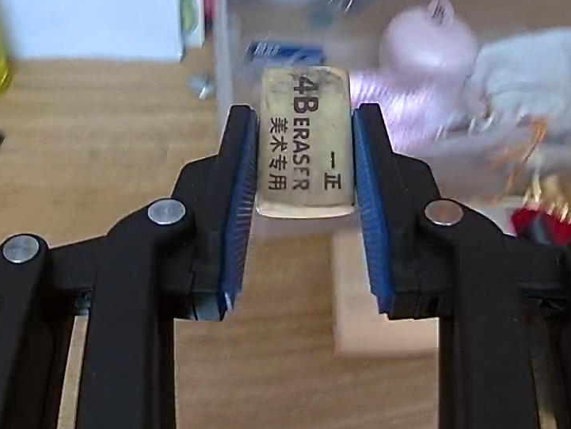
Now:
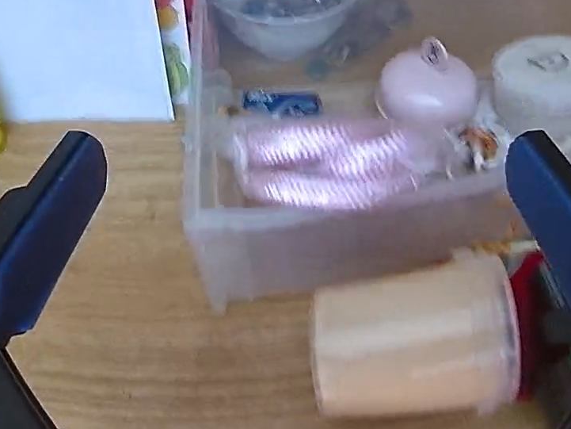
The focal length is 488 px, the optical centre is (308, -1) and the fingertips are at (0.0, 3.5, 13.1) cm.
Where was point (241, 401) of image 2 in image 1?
[255, 340]
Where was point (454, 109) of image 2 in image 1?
[455, 69]
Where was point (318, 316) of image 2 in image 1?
[337, 260]
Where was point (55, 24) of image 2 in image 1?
out of view
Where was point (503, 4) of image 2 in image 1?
out of view
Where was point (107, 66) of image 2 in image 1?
[120, 4]
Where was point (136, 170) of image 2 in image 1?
[146, 109]
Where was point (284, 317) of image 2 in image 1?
[293, 259]
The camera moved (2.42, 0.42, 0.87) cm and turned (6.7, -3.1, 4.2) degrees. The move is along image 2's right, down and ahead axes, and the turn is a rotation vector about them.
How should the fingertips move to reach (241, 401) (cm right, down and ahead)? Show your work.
In image 1: (255, 340)
Lens distortion: too large to triangulate
Depth by eye ≈ 14.5 cm
Right of the camera ≈ -2.7 cm
Down from the camera ≈ 16.1 cm
Offset = (right, down, depth) - fingertips = (-2.7, 16.1, 14.5) - (0.0, 3.5, 13.1) = (-2.7, 12.6, 1.4) cm
Between the fingers? no
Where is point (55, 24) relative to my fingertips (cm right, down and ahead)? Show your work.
In image 1: out of view, so can't triangulate
Depth by eye ≈ 25.9 cm
Right of the camera ≈ -14.8 cm
Down from the camera ≈ 1.5 cm
Offset = (right, down, depth) - fingertips = (-14.8, 1.5, 25.9) - (0.0, 3.5, 13.1) = (-14.8, -2.0, 12.8) cm
Between the fingers? no
